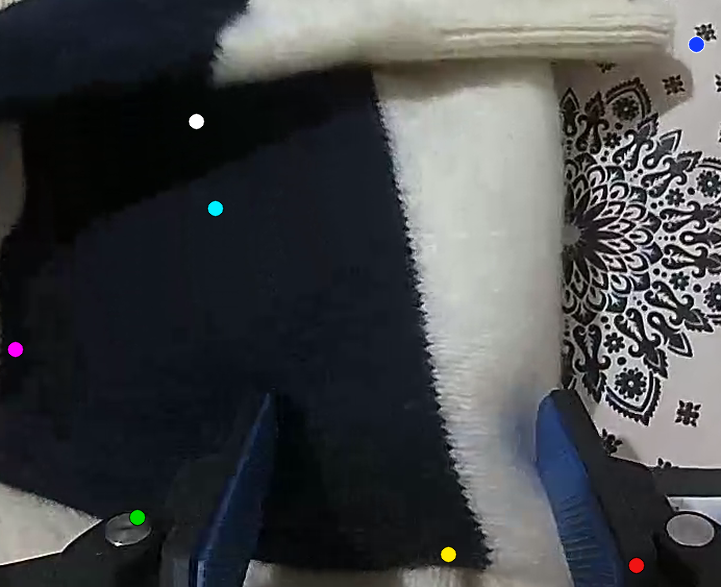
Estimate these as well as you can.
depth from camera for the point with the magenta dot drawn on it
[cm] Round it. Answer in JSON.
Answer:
{"value_cm": 14}
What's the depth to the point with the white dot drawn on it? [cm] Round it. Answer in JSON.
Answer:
{"value_cm": 15}
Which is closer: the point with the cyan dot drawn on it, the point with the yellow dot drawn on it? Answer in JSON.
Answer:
{"value": "point with the yellow dot drawn on it"}
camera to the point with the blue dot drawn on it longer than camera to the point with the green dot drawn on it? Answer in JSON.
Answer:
{"value": true}
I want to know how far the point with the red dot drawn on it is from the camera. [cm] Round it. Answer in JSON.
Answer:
{"value_cm": 7}
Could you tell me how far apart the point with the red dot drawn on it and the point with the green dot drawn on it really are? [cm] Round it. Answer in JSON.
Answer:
{"value_cm": 7}
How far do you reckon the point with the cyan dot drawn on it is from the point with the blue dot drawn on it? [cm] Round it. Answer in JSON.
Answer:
{"value_cm": 15}
